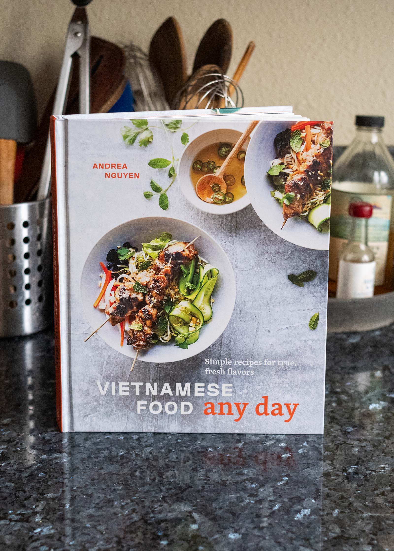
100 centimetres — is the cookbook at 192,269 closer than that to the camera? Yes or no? Yes.
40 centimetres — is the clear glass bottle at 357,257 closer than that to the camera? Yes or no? No.
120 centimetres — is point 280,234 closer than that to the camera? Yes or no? Yes.
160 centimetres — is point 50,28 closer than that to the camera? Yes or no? Yes.
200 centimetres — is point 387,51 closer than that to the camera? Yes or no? Yes.
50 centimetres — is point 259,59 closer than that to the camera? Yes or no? No.
